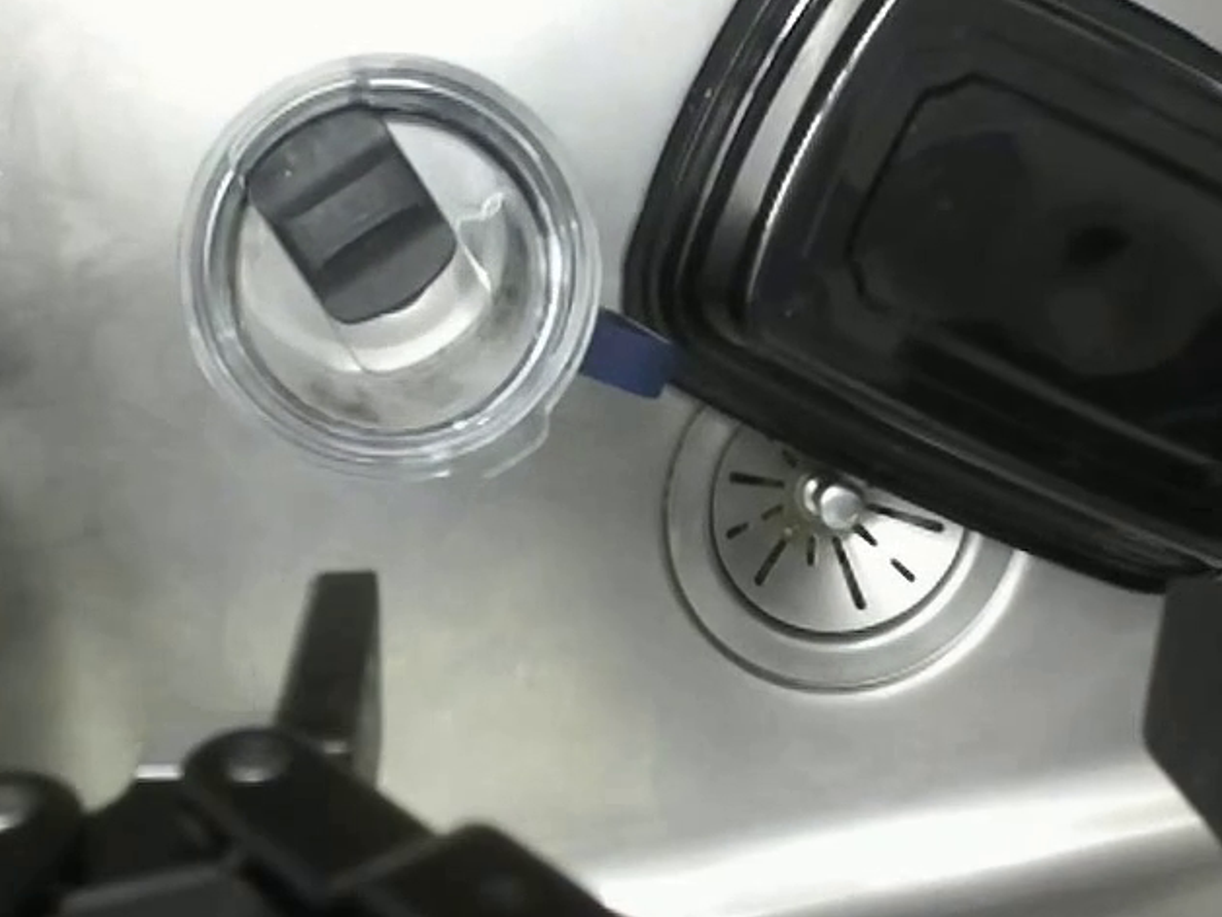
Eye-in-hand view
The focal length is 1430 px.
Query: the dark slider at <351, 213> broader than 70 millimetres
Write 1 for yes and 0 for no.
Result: 0
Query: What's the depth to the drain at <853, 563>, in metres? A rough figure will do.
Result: approximately 0.45 metres
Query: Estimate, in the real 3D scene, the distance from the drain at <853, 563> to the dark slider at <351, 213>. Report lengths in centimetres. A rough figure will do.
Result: approximately 22 centimetres
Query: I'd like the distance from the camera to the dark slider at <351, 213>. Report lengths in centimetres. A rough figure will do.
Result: approximately 30 centimetres
